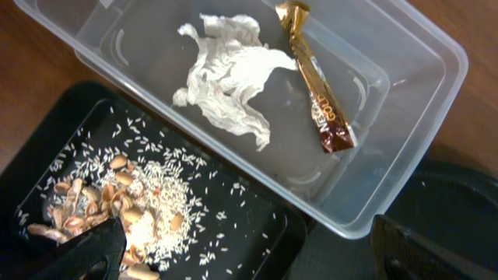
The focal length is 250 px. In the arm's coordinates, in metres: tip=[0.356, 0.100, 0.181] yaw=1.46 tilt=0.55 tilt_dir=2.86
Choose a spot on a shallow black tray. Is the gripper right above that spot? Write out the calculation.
Shallow black tray: pixel (80, 115)
Going straight down, the gripper lands at: (231, 185)
Error right in the picture ≈ -0.161 m
Error up in the picture ≈ 0.074 m
Picture right, in the arm's axes = (cos(yaw), sin(yaw)) = (cos(1.46), sin(1.46)) = (0.111, 0.994)
Picture up, in the arm's axes = (-sin(yaw), cos(yaw)) = (-0.994, 0.111)
Move = error right × picture right + error up × picture up = -0.161 × (0.111, 0.994) + 0.074 × (-0.994, 0.111) = (-0.091, -0.152) m
Target = tip + move = (0.356, 0.100) + (-0.091, -0.152) = (0.265, -0.052) m
Length of the move = √((-0.091)² + (-0.152)²) = 0.177 m
Lined up (within 0.02 m)? 0.177 ≥ 0.02, so no
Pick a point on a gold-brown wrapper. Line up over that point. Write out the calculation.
Gold-brown wrapper: pixel (338, 138)
Going straight down, the gripper lands at: (231, 185)
Error right in the picture ≈ 0.112 m
Error up in the picture ≈ 0.052 m
Picture right, in the arm's axes = (cos(yaw), sin(yaw)) = (cos(1.46), sin(1.46)) = (0.111, 0.994)
Picture up, in the arm's axes = (-sin(yaw), cos(yaw)) = (-0.994, 0.111)
Move = error right × picture right + error up × picture up = 0.112 × (0.111, 0.994) + 0.052 × (-0.994, 0.111) = (-0.039, 0.117) m
Target = tip + move = (0.356, 0.100) + (-0.039, 0.117) = (0.317, 0.217) m
Length of the move = √((-0.039)² + 0.117²) = 0.123 m
Lined up before moving (within 0.02 m)? 0.123 ≥ 0.02, so no
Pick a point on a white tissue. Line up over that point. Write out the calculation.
White tissue: pixel (234, 66)
Going straight down, the gripper lands at: (231, 185)
Error right in the picture ≈ 0.000 m
Error up in the picture ≈ 0.118 m
Picture right, in the arm's axes = (cos(yaw), sin(yaw)) = (cos(1.46), sin(1.46)) = (0.111, 0.994)
Picture up, in the arm's axes = (-sin(yaw), cos(yaw)) = (-0.994, 0.111)
Move = error right × picture right + error up × picture up = 0.000 × (0.111, 0.994) + 0.118 × (-0.994, 0.111) = (-0.117, 0.013) m
Target = tip + move = (0.356, 0.100) + (-0.117, 0.013) = (0.239, 0.113) m
Length of the move = √((-0.117)² + 0.013²) = 0.118 m
Lined up before moving (within 0.02 m)? 0.118 ≥ 0.02, so no
